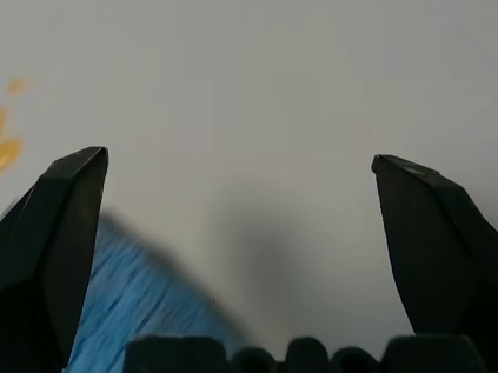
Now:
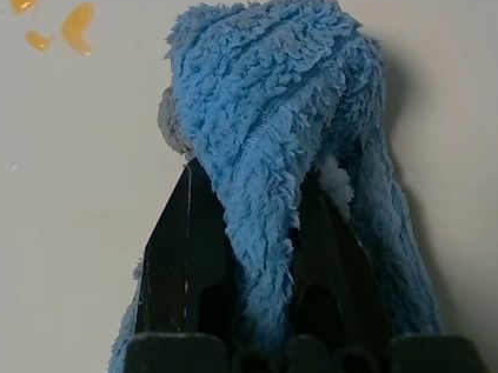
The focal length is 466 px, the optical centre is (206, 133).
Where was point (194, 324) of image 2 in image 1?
on the gripper
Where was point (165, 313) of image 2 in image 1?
on the gripper
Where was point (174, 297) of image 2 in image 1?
on the gripper
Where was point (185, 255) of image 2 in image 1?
on the gripper
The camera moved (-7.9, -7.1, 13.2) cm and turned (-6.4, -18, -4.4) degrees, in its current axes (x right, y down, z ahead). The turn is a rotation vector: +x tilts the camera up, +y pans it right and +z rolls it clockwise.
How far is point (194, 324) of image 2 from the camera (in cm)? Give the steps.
Match in image 1: it moves with the camera, so can't triangulate
Depth by eye ≈ 7.5 cm
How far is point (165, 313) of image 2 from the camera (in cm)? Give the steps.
Match in image 1: it moves with the camera, so can't triangulate
Depth by eye ≈ 7.8 cm
